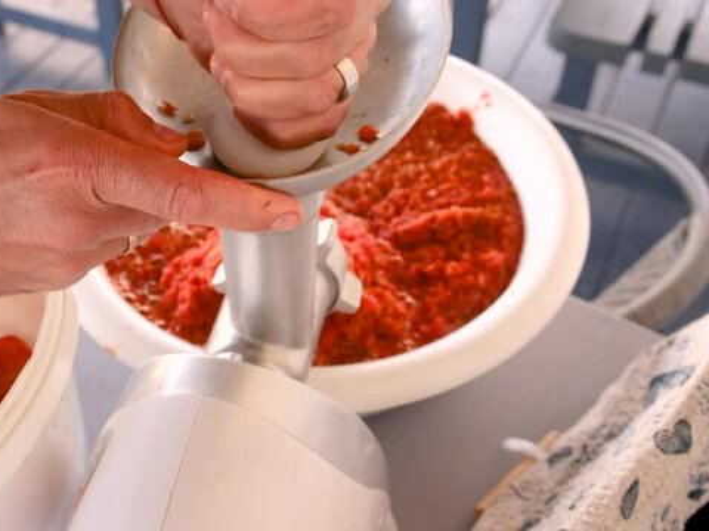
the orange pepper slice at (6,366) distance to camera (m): 0.899
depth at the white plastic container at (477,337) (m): 0.879
